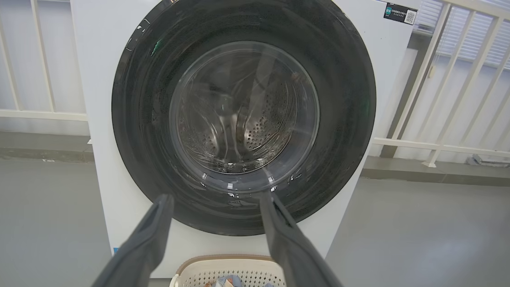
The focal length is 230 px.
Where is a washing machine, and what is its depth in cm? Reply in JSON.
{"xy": [239, 86], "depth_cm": 42.4}
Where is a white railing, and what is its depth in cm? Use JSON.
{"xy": [445, 144], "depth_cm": 129.5}
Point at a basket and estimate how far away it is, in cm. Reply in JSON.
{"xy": [259, 272], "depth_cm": 55.2}
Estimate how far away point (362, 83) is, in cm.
36.6
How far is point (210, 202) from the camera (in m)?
0.47
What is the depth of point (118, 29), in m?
0.34
